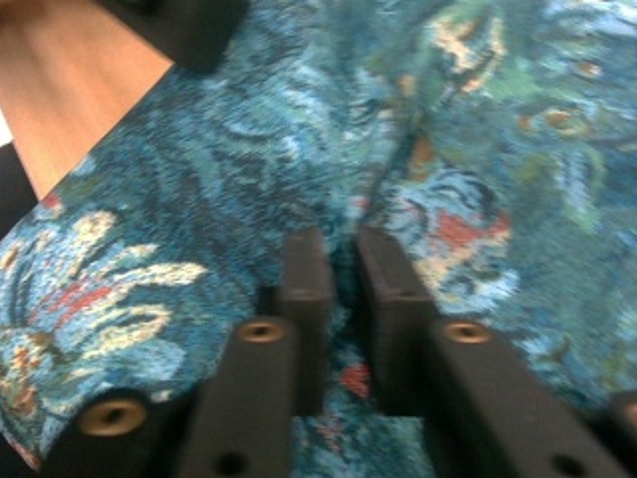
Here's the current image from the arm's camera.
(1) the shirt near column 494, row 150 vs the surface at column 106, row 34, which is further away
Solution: the surface at column 106, row 34
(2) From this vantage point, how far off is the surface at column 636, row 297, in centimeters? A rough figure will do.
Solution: 10 cm
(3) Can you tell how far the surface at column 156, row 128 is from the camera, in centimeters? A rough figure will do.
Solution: 11 cm
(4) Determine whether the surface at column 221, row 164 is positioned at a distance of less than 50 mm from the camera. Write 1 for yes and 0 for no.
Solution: 0
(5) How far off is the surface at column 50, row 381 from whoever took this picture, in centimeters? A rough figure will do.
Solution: 9 cm
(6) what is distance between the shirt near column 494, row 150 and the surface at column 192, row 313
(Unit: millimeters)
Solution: 90 mm
